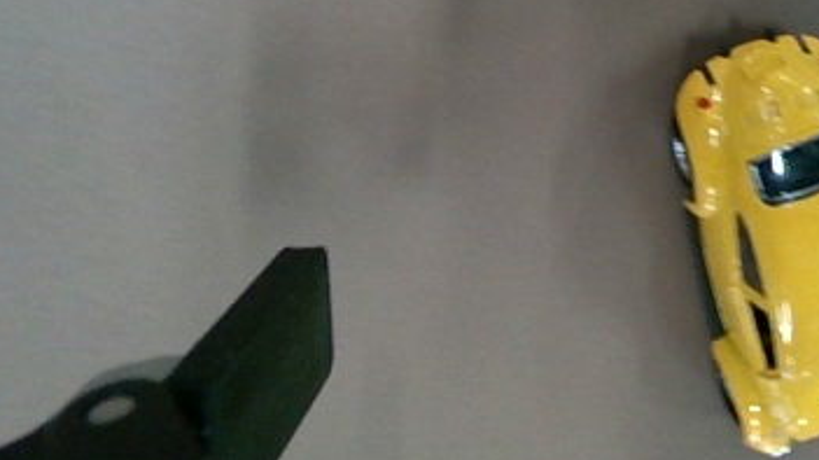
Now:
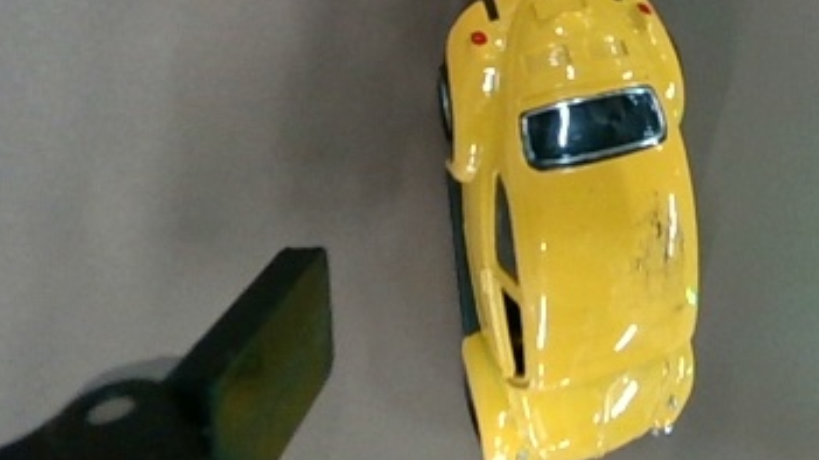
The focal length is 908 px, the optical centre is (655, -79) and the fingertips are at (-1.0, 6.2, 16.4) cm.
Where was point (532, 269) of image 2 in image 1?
[775, 284]
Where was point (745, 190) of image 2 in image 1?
out of view
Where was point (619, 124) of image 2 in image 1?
out of view
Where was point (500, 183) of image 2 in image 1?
[740, 218]
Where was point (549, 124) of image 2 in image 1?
[773, 168]
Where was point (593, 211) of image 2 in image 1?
[817, 233]
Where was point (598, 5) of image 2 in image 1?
[794, 62]
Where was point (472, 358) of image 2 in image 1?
[723, 357]
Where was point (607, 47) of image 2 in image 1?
[808, 98]
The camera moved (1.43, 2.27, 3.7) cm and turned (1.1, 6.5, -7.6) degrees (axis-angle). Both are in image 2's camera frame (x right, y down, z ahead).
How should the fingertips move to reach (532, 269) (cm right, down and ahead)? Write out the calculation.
In image 1: (775, 284)
Lens distortion: small
Corrected for the turn = (775, 284) rotated by (-1.1, -6.5, 7.6) degrees = (622, 308)
Disparity in x = 622 - 532 = 90 px
Pixels from centre = 622 - 655 = -33 px
Depth = (focal length × move right - pixels from centre × move ahead) / disparity = (908 × 1.43 - (-33) × 3.7) / 90 = (1298.44 - (-122.1)) / 90 = 1420.54 / 90 = 15.8 cm
Right of the camera = (x - centre x) × depth / focal length = (532 - 655) × 15.8 / 908 = -2.1 cm
Down from the camera = (y - centre y) × depth / focal length = (269 - (-79)) × 15.8 / 908 = 6.1 cm
Offset = (right, down, depth) - fingertips = (-2.1, 6.1, 15.8) - (-1.0, 6.2, 16.4) = (-1.1, -0.1, -0.6) cm
Between the fingers? yes
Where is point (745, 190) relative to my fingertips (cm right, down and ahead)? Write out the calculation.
In image 1: out of view, so can't triangulate
Depth by eye ≈ 21.8 cm
Right of the camera = (x - centre x) × depth / focal length = (745 - 655) × 21.8 / 908 = 2.2 cm
Down from the camera = (y - centre y) × depth / focal length = (190 - (-79)) × 21.8 / 908 = 6.5 cm
Offset = (right, down, depth) - fingertips = (2.2, 6.5, 21.8) - (-1.0, 6.2, 16.4) = (3.2, 0.3, 5.4) cm
Between the fingers? no
